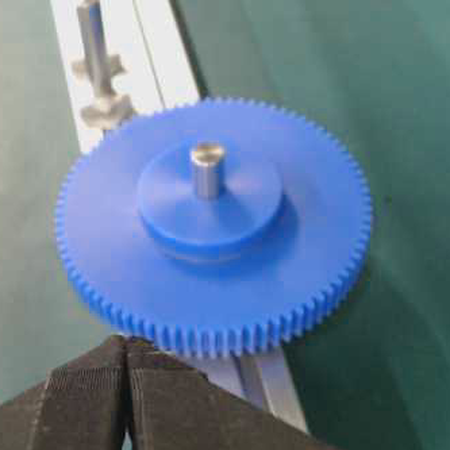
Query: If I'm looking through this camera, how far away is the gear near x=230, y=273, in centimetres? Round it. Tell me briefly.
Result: The depth of the gear near x=230, y=273 is 31 centimetres.
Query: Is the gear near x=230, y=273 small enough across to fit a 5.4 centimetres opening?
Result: No
